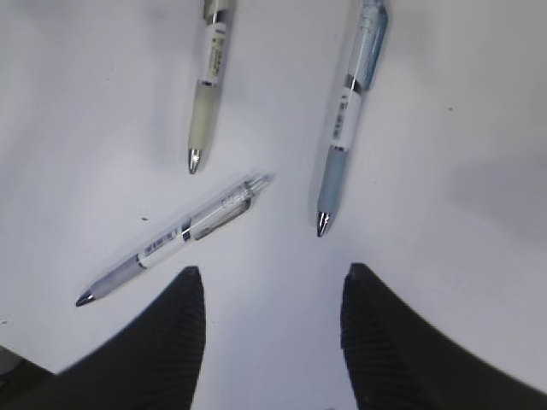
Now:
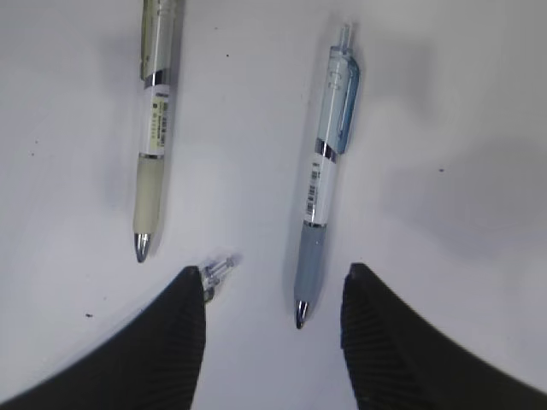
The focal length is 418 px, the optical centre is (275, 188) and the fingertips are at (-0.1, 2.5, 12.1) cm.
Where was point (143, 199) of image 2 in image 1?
[197, 120]
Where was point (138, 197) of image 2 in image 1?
[193, 118]
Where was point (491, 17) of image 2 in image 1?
out of view
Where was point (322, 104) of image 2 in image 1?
[354, 44]
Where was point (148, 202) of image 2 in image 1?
[202, 122]
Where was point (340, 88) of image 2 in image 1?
[370, 31]
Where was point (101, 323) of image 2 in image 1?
[154, 226]
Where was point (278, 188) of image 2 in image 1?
[310, 117]
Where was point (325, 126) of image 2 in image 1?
[355, 63]
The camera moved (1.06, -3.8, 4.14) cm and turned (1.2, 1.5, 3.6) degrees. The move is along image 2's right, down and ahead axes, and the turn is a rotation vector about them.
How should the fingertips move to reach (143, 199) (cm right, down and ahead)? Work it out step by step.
In image 1: (197, 120)
Lens distortion: small
With the camera's turn undone = (197, 120) rotated by (-1.2, -1.5, -3.6) degrees = (182, 134)
Disparity in y = 134 − 199 = -65 px
Pixels from centre = 134 − 188 = -54 px
Depth = (focal length × move down − pixels from centre × move ahead) / disparity = (418 × (-3.8) − (-54) × 4.14) / (-65) = (-1588.4 − (-223.56)) / (-65) = -1364.84 / (-65) = 21.0 cm
Right of the camera = (x − centre x) × depth / focal length = (143 − 275) × 21.0 / 418 = -6.6 cm
Down from the camera = (y − centre y) × depth / focal length = (199 − 188) × 21.0 / 418 = 0.6 cm
Offset = (right, down, depth) − fingertips = (-6.6, 0.6, 21.0) − (-0.1, 2.5, 12.1) = (-6.5, -1.9, 8.9) cm
If I closed now, would that point be between the fingertips? no
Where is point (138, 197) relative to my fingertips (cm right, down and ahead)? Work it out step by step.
In image 1: (193, 118)
Lens distortion: small
With the camera's turn undone = (193, 118) rotated by (-1.2, -1.5, -3.6) degrees = (178, 132)
Disparity in y = 132 − 197 = -65 px
Pixels from centre = 132 − 188 = -56 px
Depth = (focal length × move down − pixels from centre × move ahead) / disparity = (418 × (-3.8) − (-56) × 4.14) / (-65) = (-1588.4 − (-231.84)) / (-65) = -1356.56 / (-65) = 20.9 cm
Right of the camera = (x − centre x) × depth / focal length = (138 − 275) × 20.9 / 418 = -6.8 cm
Down from the camera = (y − centre y) × depth / focal length = (197 − 188) × 20.9 / 418 = 0.5 cm
Offset = (right, down, depth) − fingertips = (-6.8, 0.5, 20.9) − (-0.1, 2.5, 12.1) = (-6.7, -2.0, 8.8) cm
If I closed now, would that point be between the fingertips? no
